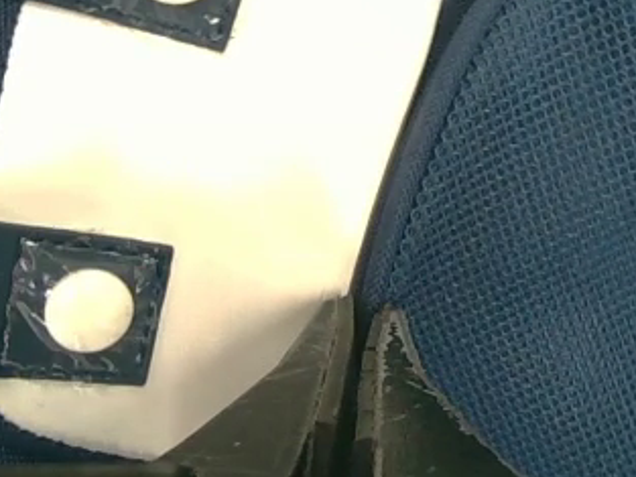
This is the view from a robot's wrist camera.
Query: Estimate the true distance between the surface at x=82, y=212 and the surface at x=153, y=406. Use centimetres.
Result: Roughly 3.5 cm in a straight line.
Query: Is the separation between the surface at x=210, y=273 and the camera under 30 cm? True or false?
Result: true
Query: What is the depth value of the surface at x=543, y=232 in centimetres?
Result: Depth: 13.9 cm.
Query: Length of the straight line joining the surface at x=565, y=72 and the surface at x=210, y=273 in centimetres?
Result: Just about 7.1 cm.
Query: In this picture, how far from the camera is the surface at x=460, y=78 in centimetres?
Result: It's roughly 13.5 cm from the lens.
Query: Range to the surface at x=82, y=212 in centimetres?
Result: 13.3 cm from the camera.
Query: How far off is the surface at x=389, y=5 from whoever took this picture in centimetres?
Result: Roughly 13.6 cm.
Query: Is the surface at x=153, y=406 less than 20 cm from the camera? True or false?
Result: true
